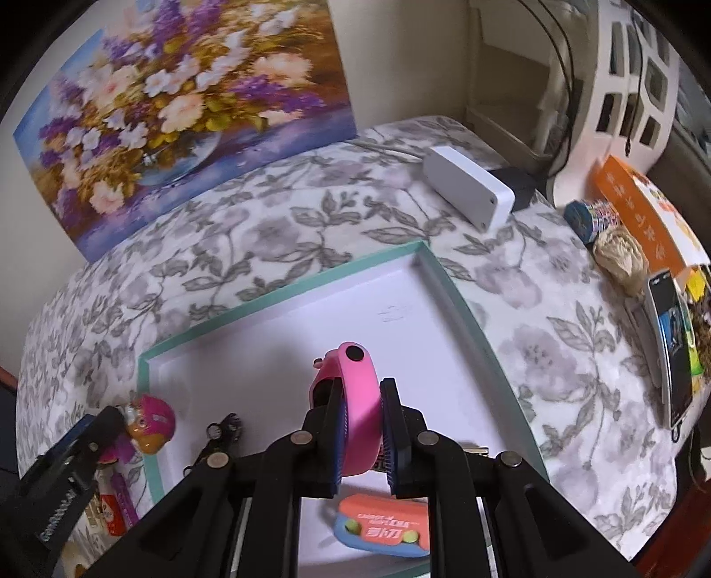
The spot at <444, 110> is at a depth of 16 inches.
From the spot at <520, 155> to the spot at <444, 110> it is 7 inches.
Depth-wise, of the spot at <443, 154> and the spot at <337, 415>, the nearer is the spot at <337, 415>.
Checking the spot at <377, 403> against the spot at <520, 155>, the one with less depth is the spot at <377, 403>.
From where the picture was taken, the spot at <425, 530> is about 5 inches away.
